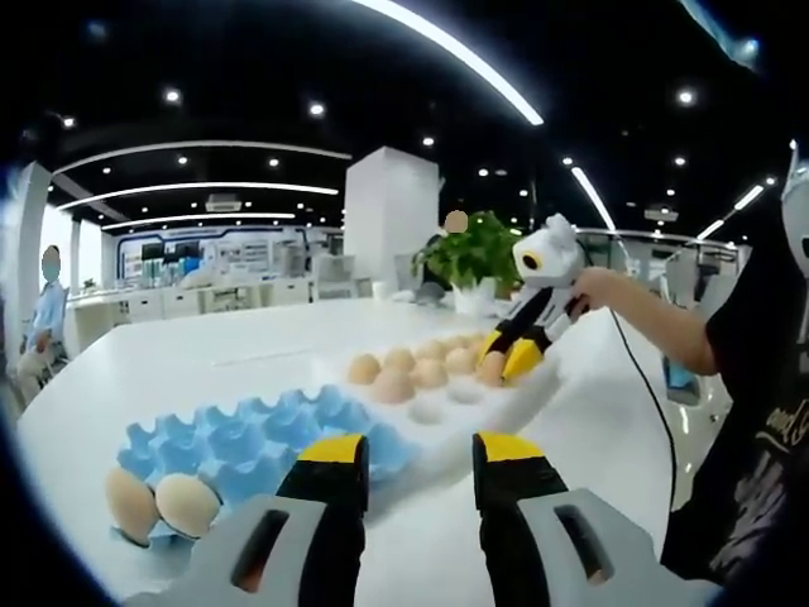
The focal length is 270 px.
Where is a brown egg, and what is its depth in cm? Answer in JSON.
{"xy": [392, 388], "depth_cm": 25.1}
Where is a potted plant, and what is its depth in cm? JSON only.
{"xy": [473, 259], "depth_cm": 76.1}
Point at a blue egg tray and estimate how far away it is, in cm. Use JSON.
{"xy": [243, 452], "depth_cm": 15.2}
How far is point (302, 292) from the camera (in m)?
2.73
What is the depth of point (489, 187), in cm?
479.6
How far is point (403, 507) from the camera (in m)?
0.15
